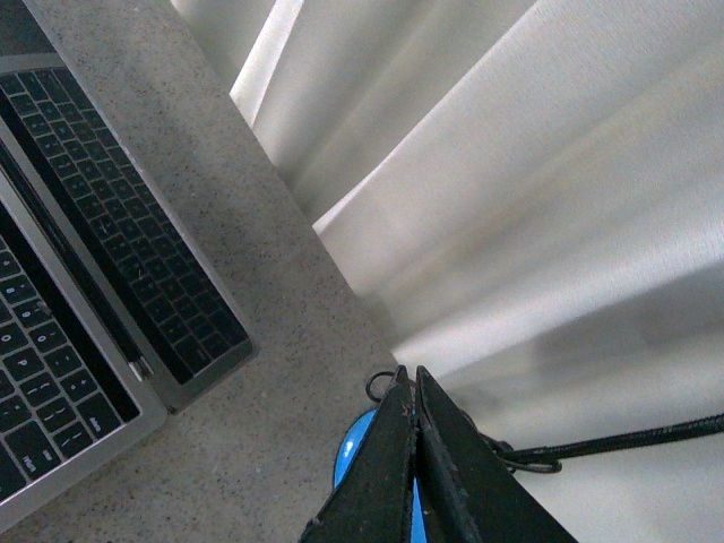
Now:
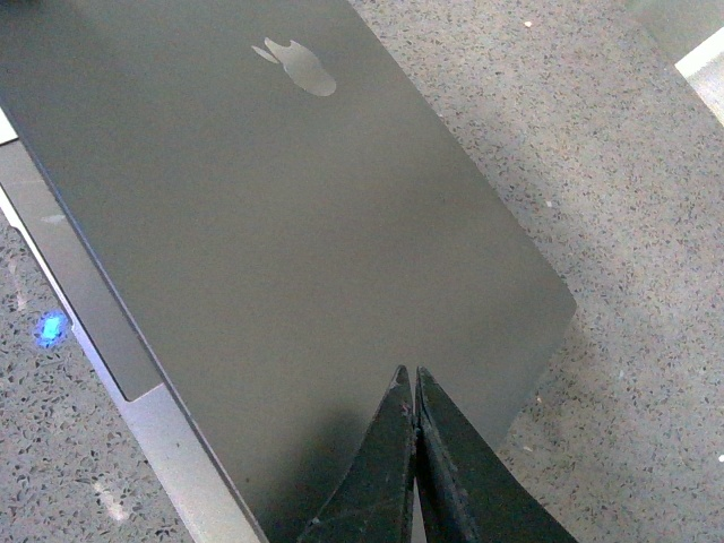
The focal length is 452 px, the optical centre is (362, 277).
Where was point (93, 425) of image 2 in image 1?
out of view
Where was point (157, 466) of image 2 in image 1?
out of view
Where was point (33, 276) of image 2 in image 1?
out of view
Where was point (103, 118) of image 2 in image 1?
out of view
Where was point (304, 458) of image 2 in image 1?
out of view
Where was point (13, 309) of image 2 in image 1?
out of view
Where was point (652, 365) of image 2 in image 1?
[242, 460]
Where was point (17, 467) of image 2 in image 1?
out of view
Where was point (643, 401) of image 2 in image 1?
[228, 489]
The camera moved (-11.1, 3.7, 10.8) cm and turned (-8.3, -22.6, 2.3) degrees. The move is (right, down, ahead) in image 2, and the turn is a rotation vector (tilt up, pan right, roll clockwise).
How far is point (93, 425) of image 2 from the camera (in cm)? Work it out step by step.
Match in image 1: out of view, so can't triangulate
Estimated depth ≈ 18.6 cm
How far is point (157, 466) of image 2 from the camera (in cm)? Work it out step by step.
Match in image 1: out of view, so can't triangulate
Estimated depth ≈ 17.6 cm
